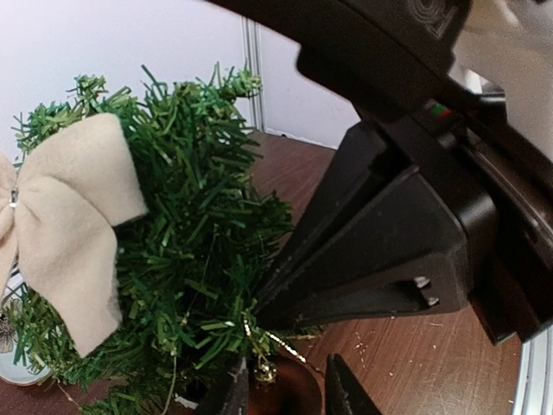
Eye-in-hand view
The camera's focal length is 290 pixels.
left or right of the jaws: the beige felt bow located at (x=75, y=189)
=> left
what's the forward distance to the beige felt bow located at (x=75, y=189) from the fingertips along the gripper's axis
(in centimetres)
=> 1.7 centimetres
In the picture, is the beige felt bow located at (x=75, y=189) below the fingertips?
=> no
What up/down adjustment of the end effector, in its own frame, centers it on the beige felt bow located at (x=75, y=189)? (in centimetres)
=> up 6.0 centimetres
